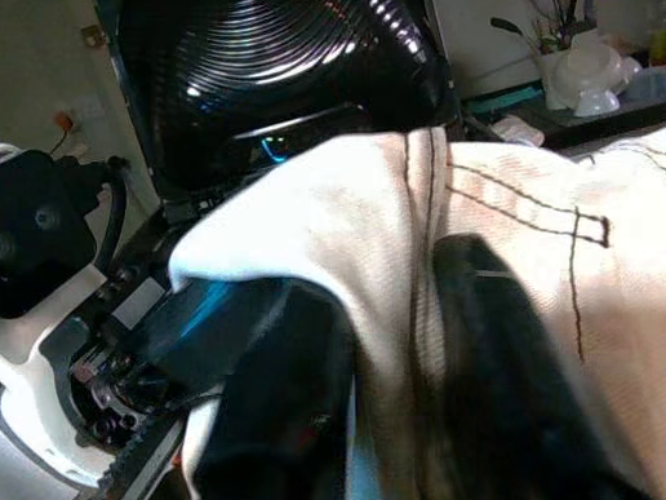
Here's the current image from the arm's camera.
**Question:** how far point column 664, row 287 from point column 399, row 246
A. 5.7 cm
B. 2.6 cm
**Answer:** A

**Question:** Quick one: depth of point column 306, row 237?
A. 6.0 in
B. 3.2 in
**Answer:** B

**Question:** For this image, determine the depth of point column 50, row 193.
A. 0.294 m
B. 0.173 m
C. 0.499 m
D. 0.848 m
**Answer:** B

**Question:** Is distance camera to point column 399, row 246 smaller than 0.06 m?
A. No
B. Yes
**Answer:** A

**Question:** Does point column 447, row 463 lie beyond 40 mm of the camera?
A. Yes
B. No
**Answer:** A

